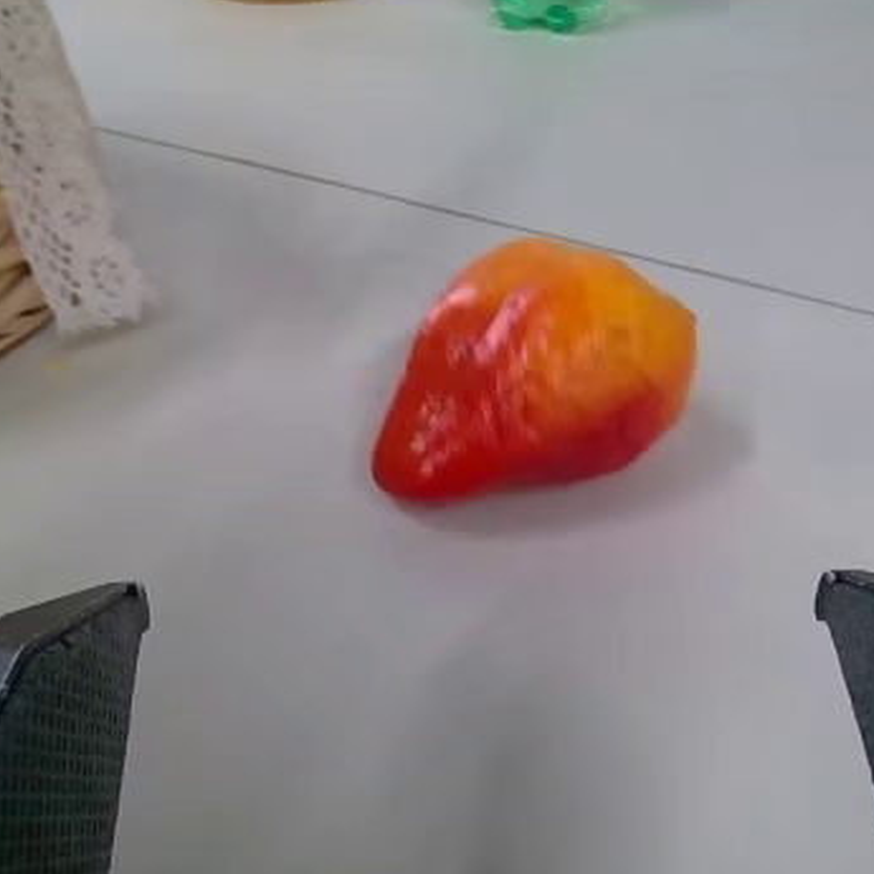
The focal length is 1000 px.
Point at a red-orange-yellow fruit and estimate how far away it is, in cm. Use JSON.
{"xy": [553, 363], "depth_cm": 20.1}
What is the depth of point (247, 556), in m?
0.206
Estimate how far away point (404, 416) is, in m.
0.209
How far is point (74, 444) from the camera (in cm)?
23.5
